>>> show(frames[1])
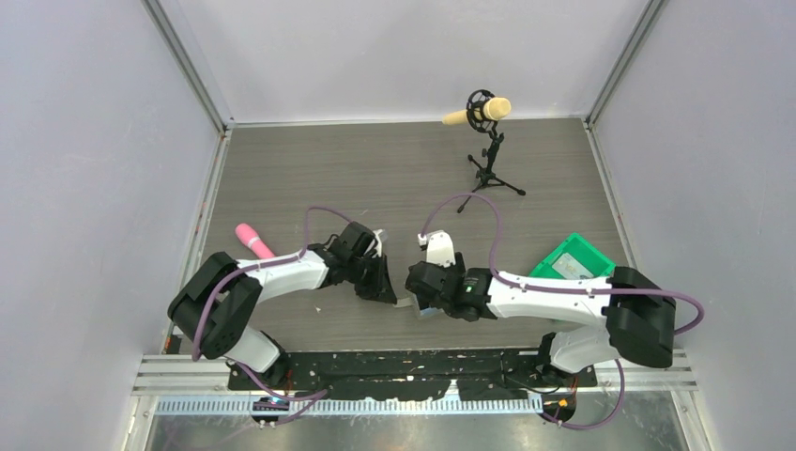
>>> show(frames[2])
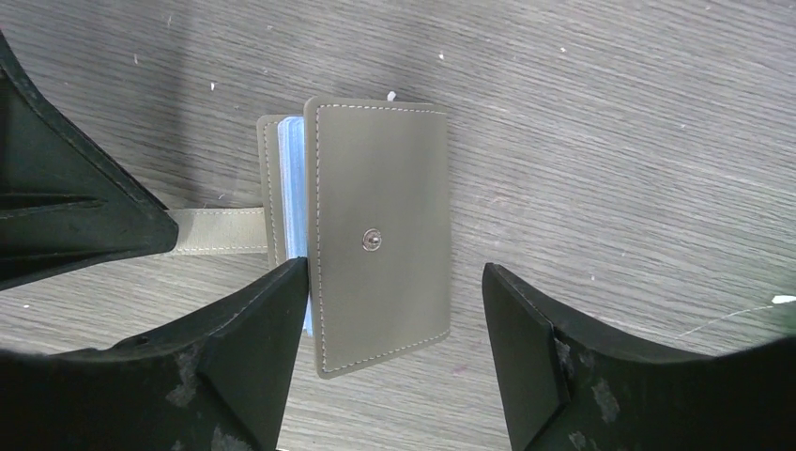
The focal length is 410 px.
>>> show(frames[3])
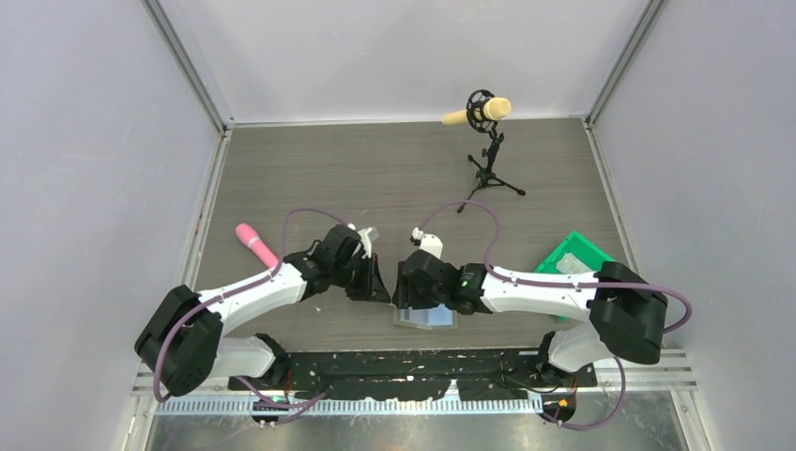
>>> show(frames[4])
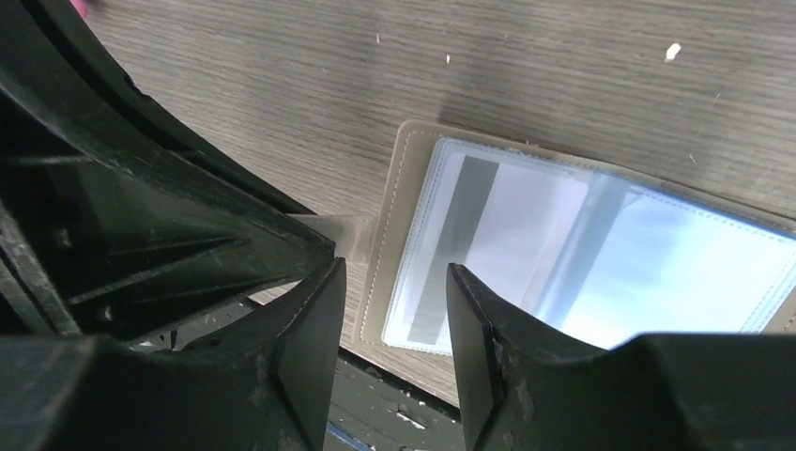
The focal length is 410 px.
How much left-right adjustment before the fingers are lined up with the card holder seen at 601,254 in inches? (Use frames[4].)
right: 3.1 in

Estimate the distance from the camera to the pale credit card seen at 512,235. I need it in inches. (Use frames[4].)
6.3 in

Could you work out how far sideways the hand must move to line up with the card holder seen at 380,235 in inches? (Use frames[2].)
left: 0.2 in

